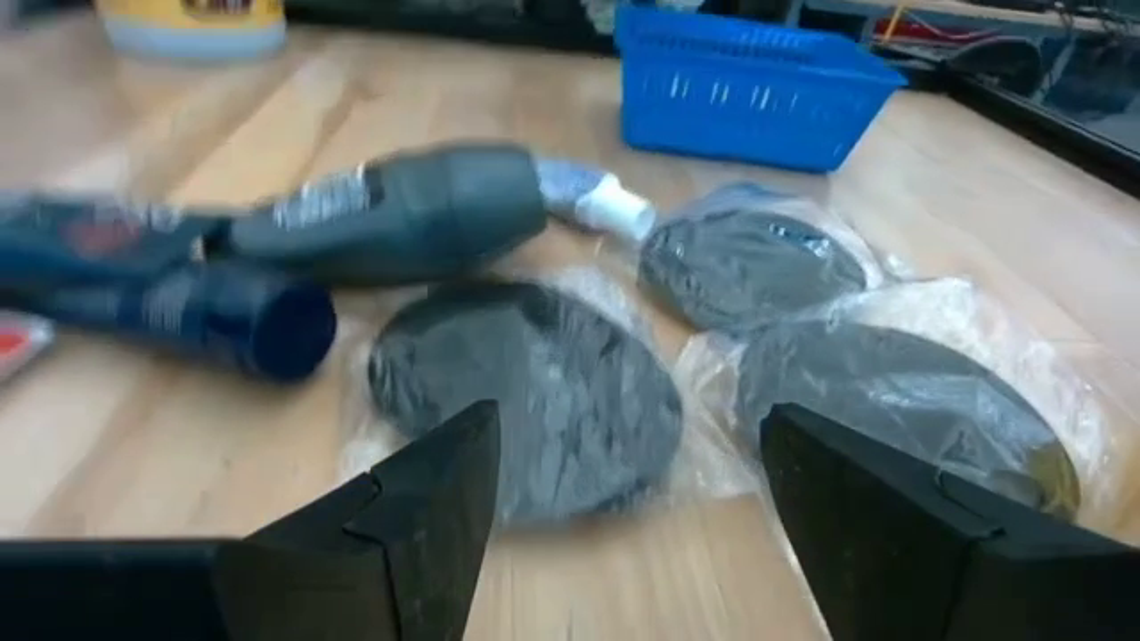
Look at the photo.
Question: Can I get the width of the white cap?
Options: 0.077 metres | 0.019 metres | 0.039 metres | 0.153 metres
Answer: 0.019 metres

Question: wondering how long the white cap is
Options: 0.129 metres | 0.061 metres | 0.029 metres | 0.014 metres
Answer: 0.029 metres

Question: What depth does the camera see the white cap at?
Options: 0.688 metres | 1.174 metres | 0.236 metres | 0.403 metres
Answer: 0.236 metres

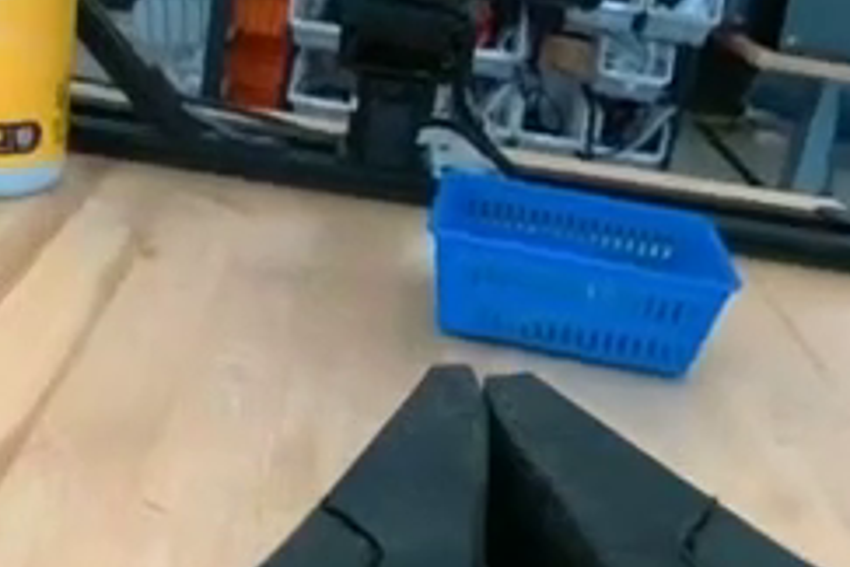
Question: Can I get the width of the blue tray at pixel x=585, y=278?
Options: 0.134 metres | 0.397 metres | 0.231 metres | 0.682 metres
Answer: 0.134 metres

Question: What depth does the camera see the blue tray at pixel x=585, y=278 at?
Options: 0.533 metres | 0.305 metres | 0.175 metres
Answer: 0.533 metres

